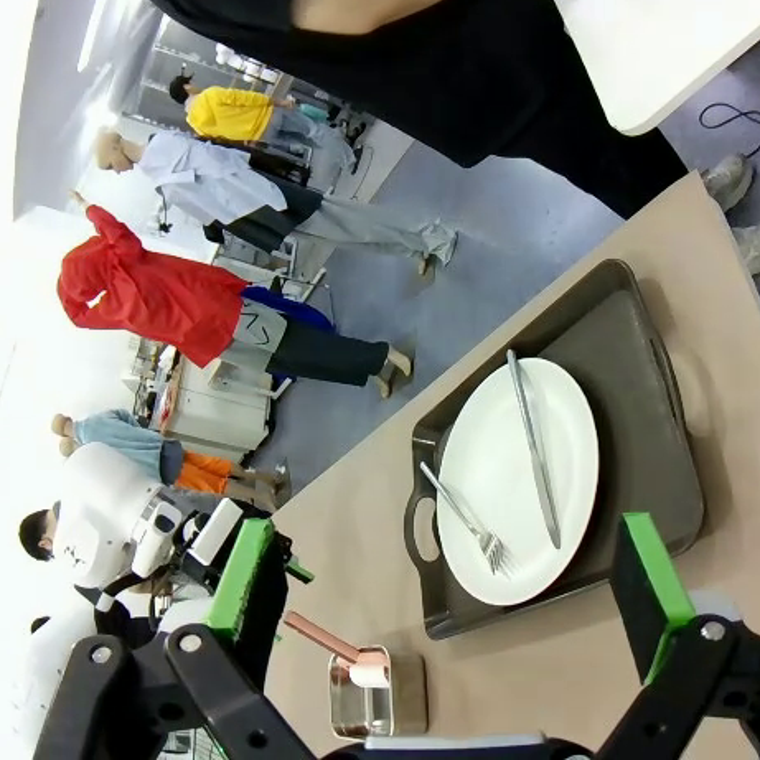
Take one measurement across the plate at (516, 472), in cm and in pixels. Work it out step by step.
Actual size: about 25.1 cm
Edge pixels: (510, 602), (526, 360)
Size in the image = sqrt((526 - 510)^2 + (602 - 360)^2) = 243 px
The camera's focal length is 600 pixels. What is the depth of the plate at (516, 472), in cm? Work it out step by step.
Distance = focal length * actual size / size in the image = 600 * 25.1 / 243 = 62.0 cm
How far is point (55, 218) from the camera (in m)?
4.554
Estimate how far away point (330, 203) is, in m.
2.510
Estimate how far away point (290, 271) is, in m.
4.475
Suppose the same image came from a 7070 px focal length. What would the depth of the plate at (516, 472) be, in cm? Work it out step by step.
Distance = focal length * actual size / size in the image = 7070 * 25.1 / 243 = 730.3 cm
